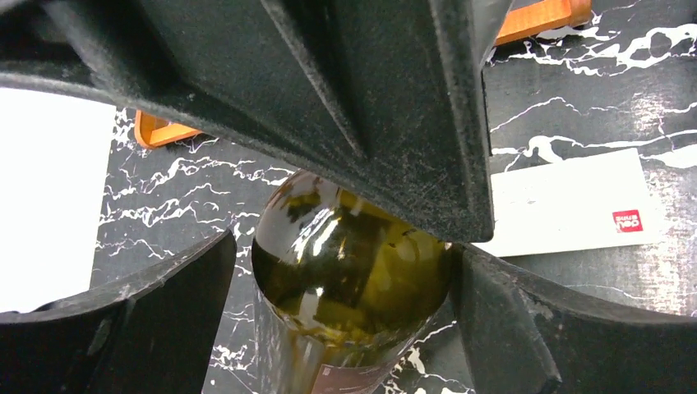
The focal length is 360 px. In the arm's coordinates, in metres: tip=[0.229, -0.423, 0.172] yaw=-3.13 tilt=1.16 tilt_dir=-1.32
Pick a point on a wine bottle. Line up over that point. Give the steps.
Wine bottle: pixel (352, 270)
Where the gripper would land: (336, 242)
Gap right in the picture ≈ 0.025 m
Gap up in the picture ≈ -0.012 m
Picture right, in the arm's axes = (cos(yaw), sin(yaw)) = (cos(-3.13), sin(-3.13)) = (-1.000, -0.012)
Picture up, in the arm's axes = (-sin(yaw), cos(yaw)) = (0.012, -1.000)
Move = gap right × picture right + gap up × picture up = 0.025 × (-1.000, -0.012) + (-0.012) × (0.012, -1.000) = (-0.025, 0.012) m
Goal = tip + move = (0.229, -0.423) + (-0.025, 0.012) = (0.204, -0.411) m
Distance to move = √((-0.025)² + 0.012²) = 0.028 m
Lined up to begin with (within 0.02 m)? 0.028 ≥ 0.02, so no
